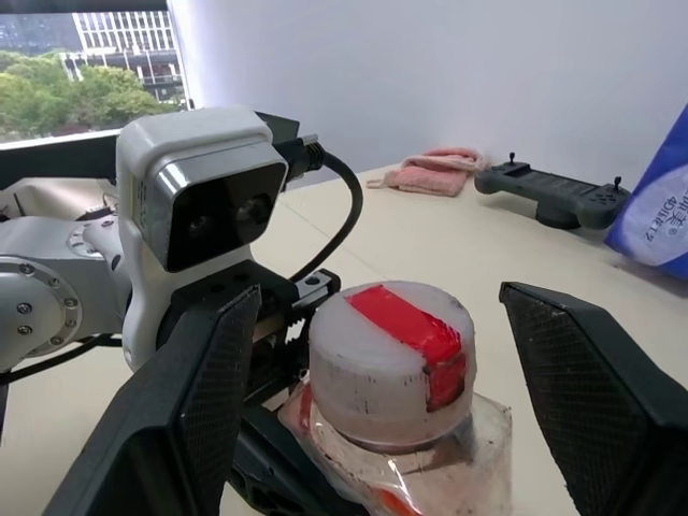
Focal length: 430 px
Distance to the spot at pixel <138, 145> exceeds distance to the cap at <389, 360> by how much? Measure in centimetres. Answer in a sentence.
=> The difference in camera distance, the spot at pixel <138, 145> minus the cap at <389, 360>, is 2.7 centimetres.
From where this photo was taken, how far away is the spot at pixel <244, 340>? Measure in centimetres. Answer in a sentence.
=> Relative to the camera, the spot at pixel <244, 340> sits at a depth of 9.0 centimetres.
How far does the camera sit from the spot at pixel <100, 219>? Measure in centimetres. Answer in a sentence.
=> Along the camera's viewing axis, the spot at pixel <100, 219> is 21.6 centimetres out.
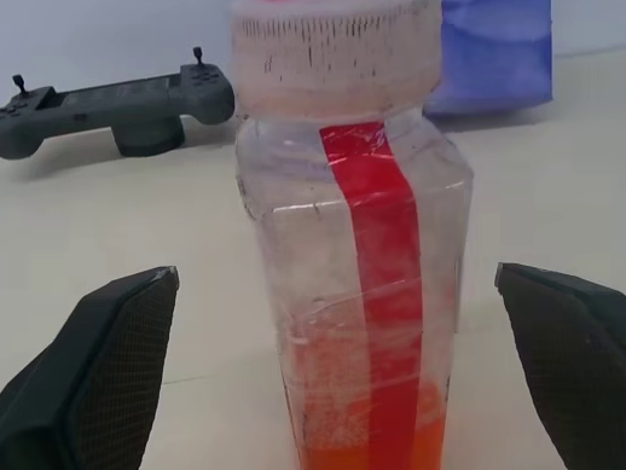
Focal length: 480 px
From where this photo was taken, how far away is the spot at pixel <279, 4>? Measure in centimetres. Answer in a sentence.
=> Relative to the camera, the spot at pixel <279, 4> sits at a depth of 8.0 centimetres.
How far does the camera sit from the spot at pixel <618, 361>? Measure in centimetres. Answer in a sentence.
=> Along the camera's viewing axis, the spot at pixel <618, 361> is 6.6 centimetres out.
